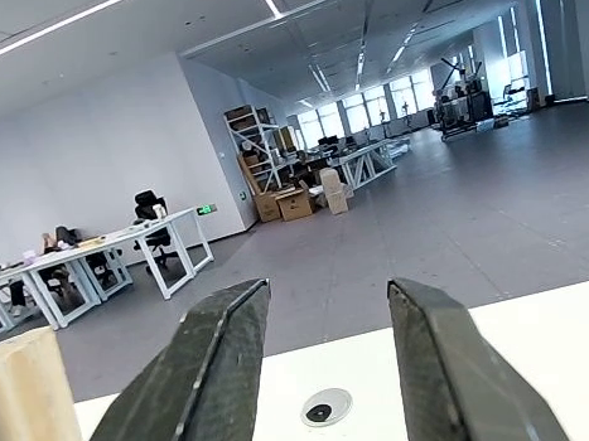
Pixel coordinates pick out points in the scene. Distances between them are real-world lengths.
What's the straight distance from the point at 568,334 over to the point at 233,355?
16in
I want to know how far the point at 223,334 is from the camera.
3in
In three-dimensional space, how far apart are the point at 212,389 and the point at 517,377?
2in
Please report the distance between the lens and the point at 233,355.
3in
Looking at this photo, what's the depth of the point at 531,321?
15in
Which sits closer to the camera, the point at 212,389 or the point at 49,335, in this frame?
the point at 212,389
how far is the point at 49,335 from the point at 531,321 in real life
17in
Depth of the point at 568,334 from the viewer?
14in
